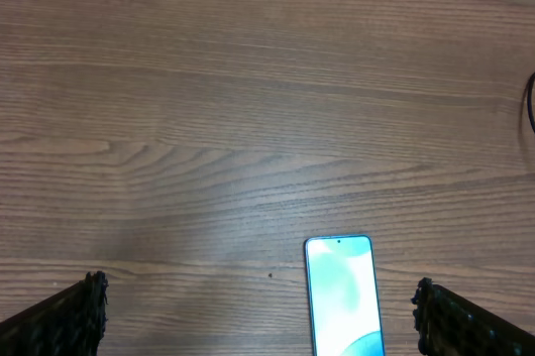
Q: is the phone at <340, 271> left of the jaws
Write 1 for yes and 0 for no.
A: 0
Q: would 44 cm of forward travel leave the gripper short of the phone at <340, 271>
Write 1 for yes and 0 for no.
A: 0
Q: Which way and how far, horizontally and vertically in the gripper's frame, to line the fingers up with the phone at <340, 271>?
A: right: 8.1 cm / down: 16.7 cm
